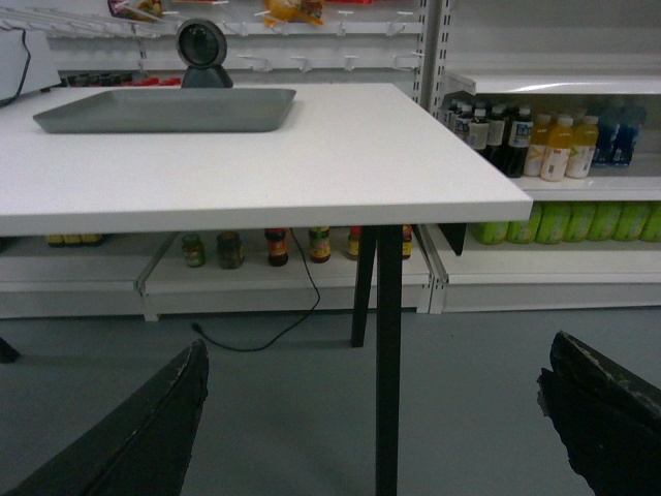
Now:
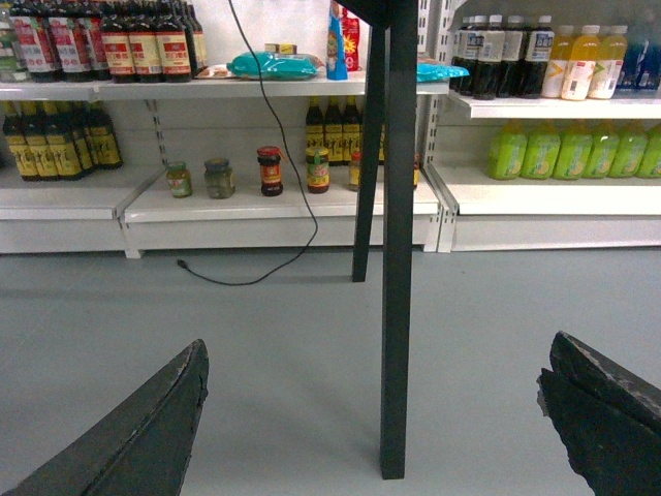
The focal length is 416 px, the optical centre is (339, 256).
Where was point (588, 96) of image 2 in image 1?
[565, 175]
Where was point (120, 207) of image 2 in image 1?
[140, 279]
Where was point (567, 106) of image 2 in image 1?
[545, 190]
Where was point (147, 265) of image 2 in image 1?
[165, 329]
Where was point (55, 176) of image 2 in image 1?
[79, 242]
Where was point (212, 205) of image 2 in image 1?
[224, 275]
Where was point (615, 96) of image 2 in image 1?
[590, 173]
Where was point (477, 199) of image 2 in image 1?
[465, 267]
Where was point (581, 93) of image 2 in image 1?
[558, 175]
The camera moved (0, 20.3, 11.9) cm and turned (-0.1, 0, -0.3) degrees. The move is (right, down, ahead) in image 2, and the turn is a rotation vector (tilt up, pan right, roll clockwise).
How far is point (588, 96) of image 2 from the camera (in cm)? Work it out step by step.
Same point in image 1: (565, 175)
Lens distortion: small
With the camera's turn undone = (565, 175) rotated by (0.1, 0, 0.3) degrees = (565, 175)
Shift in y = 175 − 96 = 79 px
Pixels from centre = 175 − 256 = -81 px
Depth = (focal length × move down − pixels from centre × move ahead) ÷ shift = (416 × 20.3 − (-81) × 11.9) ÷ 79 = (8444.8 − (-963.9)) ÷ 79 = 9408.7 ÷ 79 = 119.1 cm
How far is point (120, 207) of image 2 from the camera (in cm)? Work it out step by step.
Same point in image 1: (140, 279)
Lens distortion: small
With the camera's turn undone = (140, 279) rotated by (0.1, 0, 0.3) degrees = (140, 277)
Shift in y = 277 − 207 = 70 px
Pixels from centre = 277 − 256 = 21 px
Depth = (focal length × move down − pixels from centre × move ahead) ÷ shift = (416 × 20.3 − 21 × 11.9) ÷ 70 = (8444.8 − 249.9) ÷ 70 = 8194.9 ÷ 70 = 117.1 cm
